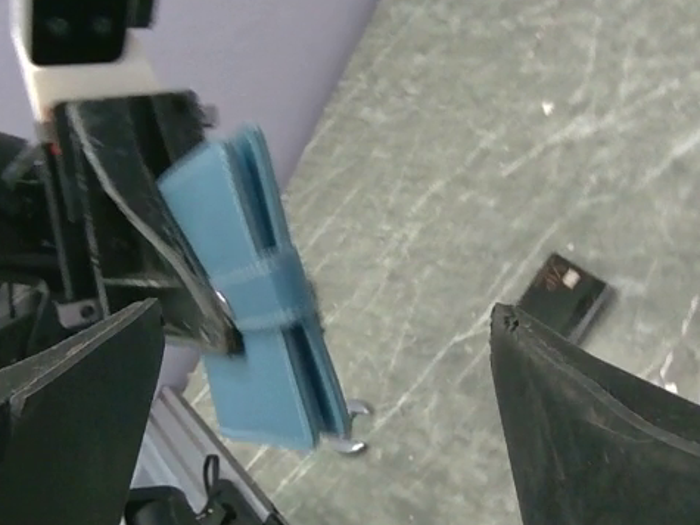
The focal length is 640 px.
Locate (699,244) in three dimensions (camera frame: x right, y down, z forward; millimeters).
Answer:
(230, -12, 421)

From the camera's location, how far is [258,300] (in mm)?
205

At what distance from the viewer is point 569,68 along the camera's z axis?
54.8cm

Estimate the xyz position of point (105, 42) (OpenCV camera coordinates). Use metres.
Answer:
(-0.107, -0.097, 0.274)

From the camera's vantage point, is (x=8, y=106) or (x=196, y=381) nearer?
(x=8, y=106)

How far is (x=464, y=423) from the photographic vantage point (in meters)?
0.500

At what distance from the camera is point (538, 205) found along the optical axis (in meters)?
0.522

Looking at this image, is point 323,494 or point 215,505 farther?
point 215,505

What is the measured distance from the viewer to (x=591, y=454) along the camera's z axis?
87mm

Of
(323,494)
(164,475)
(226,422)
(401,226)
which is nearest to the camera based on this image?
(226,422)

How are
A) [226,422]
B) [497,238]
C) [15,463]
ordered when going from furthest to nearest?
[497,238]
[226,422]
[15,463]

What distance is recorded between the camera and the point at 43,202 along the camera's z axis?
1.077 ft

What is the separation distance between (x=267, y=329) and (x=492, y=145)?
1.389 feet

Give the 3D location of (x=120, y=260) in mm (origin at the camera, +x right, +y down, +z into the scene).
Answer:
(-96, -1, 267)

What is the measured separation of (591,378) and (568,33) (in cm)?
53.9

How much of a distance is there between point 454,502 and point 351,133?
0.423 metres

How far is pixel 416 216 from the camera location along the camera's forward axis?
61.6 centimetres

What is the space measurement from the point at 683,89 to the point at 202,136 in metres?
0.370

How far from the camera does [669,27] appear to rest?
49.1cm

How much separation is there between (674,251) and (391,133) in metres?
0.338

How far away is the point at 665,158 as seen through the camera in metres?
0.459

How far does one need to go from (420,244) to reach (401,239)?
26 millimetres

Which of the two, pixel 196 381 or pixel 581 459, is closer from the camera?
pixel 581 459
